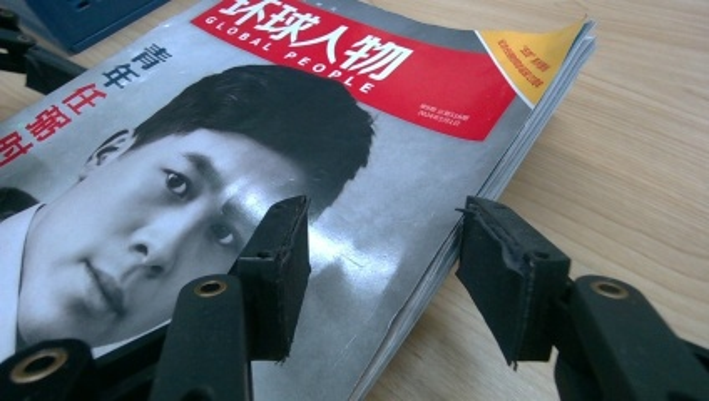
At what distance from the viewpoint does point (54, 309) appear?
0.353ft

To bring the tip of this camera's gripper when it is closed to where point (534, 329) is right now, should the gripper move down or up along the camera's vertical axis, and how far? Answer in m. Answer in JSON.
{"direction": "down", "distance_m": 0.019}

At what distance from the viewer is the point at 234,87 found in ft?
0.596

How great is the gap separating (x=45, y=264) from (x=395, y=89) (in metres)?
0.153

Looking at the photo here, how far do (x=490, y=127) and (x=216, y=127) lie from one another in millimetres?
120

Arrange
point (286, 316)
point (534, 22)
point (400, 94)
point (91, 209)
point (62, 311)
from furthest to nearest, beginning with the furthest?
point (534, 22) > point (400, 94) > point (91, 209) > point (62, 311) > point (286, 316)

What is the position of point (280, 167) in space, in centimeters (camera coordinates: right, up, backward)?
(-3.0, 1.3, -14.8)

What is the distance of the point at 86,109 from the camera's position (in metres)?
0.180

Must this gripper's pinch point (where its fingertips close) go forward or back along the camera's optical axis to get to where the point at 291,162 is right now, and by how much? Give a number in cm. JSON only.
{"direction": "forward", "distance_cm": 3.7}

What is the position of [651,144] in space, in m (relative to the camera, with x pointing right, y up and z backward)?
(0.140, 0.026, -0.170)

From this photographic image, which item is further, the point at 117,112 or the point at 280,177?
the point at 117,112

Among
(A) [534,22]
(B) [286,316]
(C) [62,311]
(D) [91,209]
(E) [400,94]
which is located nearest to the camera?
(B) [286,316]

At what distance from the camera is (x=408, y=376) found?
127 mm

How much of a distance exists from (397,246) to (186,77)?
0.488 feet

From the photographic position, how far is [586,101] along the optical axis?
0.191m

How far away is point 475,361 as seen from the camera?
127mm

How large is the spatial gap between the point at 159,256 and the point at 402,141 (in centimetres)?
10.1

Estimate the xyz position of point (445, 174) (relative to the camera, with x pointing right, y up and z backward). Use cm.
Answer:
(3.3, 0.9, -13.2)

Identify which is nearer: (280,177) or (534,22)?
(280,177)

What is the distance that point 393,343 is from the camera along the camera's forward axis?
0.307 ft

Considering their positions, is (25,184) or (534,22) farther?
(534,22)

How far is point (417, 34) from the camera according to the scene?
0.192 meters

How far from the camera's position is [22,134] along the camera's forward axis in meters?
0.175

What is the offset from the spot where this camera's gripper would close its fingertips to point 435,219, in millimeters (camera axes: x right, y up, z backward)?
(17, 0, -3)

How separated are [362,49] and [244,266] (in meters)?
0.153

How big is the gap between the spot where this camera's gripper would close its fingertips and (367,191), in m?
0.024
